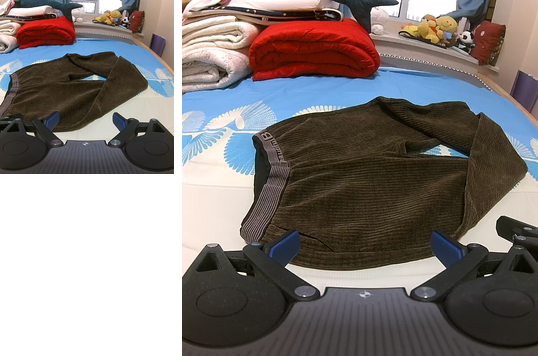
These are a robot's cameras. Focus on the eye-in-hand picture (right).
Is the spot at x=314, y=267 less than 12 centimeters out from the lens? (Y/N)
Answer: N
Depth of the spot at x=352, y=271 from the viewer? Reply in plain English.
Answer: Somewhere near 27.5 centimeters.
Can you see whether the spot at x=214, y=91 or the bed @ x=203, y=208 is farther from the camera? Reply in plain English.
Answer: That would be the spot at x=214, y=91.
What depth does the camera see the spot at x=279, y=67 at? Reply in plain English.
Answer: Approximately 74.6 centimeters.
